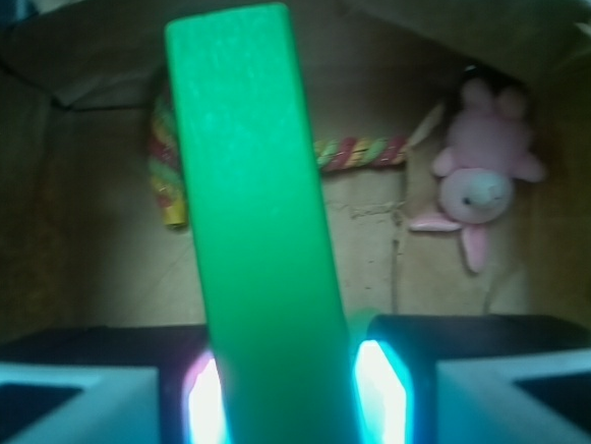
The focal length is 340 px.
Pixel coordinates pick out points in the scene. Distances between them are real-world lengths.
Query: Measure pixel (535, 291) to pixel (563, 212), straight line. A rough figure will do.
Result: The distance separating pixel (535, 291) and pixel (563, 212) is roughly 50 millimeters.
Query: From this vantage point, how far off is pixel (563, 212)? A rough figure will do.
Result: In this image, the depth of pixel (563, 212) is roughly 156 millimeters.
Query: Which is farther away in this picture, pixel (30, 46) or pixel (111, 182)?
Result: Comparing how far pixel (30, 46) and pixel (111, 182) are from the camera, the farther is pixel (111, 182).
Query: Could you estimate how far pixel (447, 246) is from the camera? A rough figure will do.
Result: By my estimate, pixel (447, 246) is 205 millimeters from the camera.
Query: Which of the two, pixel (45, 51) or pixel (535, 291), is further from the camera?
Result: Of the pair pixel (45, 51) and pixel (535, 291), the one farther out is pixel (535, 291).
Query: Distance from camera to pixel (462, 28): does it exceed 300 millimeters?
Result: no
